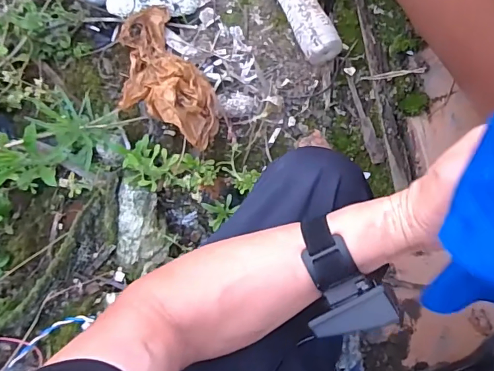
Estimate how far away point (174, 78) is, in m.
0.668
